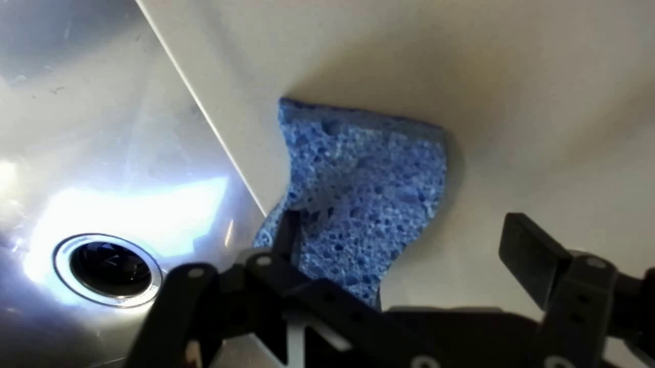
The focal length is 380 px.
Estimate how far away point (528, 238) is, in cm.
13.8
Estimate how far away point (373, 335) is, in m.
0.08
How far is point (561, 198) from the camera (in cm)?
17.8
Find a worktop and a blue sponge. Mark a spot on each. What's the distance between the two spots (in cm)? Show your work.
Worktop: at (552, 128), depth ≈ 15.8 cm
Blue sponge: at (378, 199), depth ≈ 15.9 cm
Gap in the image plane ≈ 7.9 cm
Depth gap = 15.9 - 15.8 = 0.1 cm
Straight-line distance = sqrt(gap in the image plane^2 + depth gap^2) = sqrt(7.9^2 + 0.1^2) = 7.9 cm
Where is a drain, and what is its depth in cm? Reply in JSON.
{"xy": [153, 278], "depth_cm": 44.3}
